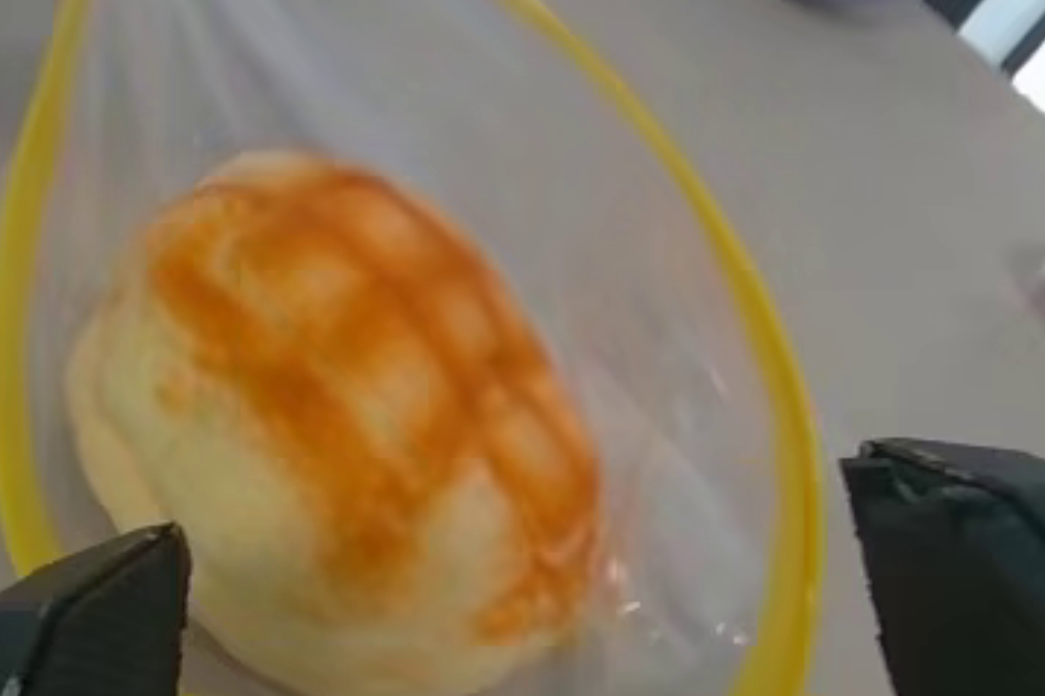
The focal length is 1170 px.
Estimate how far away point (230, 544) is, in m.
0.155
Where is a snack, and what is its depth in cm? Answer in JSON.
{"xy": [315, 383], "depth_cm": 15.4}
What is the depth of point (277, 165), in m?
0.176
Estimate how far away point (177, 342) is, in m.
0.158
